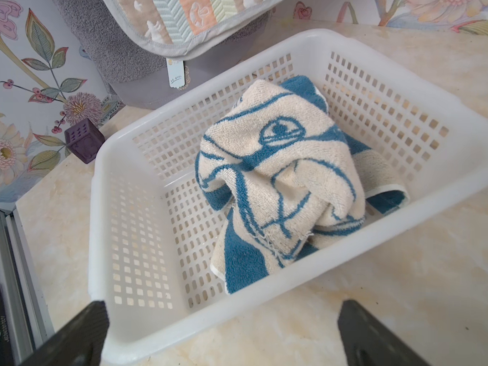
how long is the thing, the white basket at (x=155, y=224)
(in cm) 35 centimeters.
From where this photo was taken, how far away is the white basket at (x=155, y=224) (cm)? 33 centimeters.
